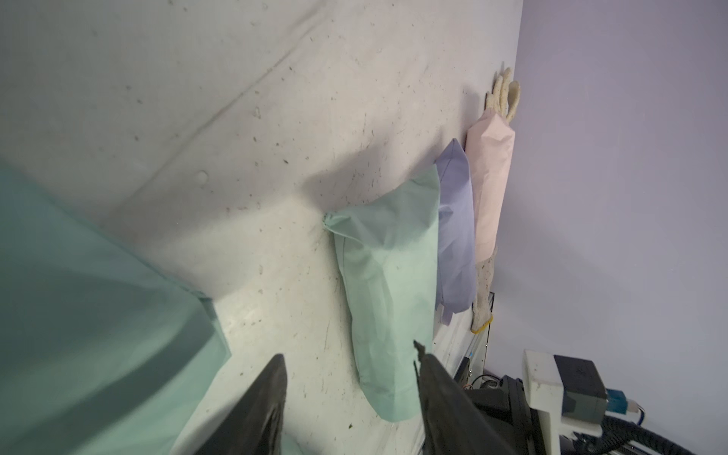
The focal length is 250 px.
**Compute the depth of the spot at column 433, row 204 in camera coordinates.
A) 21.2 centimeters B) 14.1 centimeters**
B)

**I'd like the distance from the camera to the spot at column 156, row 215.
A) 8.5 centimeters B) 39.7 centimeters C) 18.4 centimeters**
A)

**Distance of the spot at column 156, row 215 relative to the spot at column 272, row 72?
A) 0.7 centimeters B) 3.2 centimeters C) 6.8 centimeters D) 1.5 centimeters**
C)

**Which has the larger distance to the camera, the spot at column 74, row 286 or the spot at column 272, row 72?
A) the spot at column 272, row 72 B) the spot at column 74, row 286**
A)

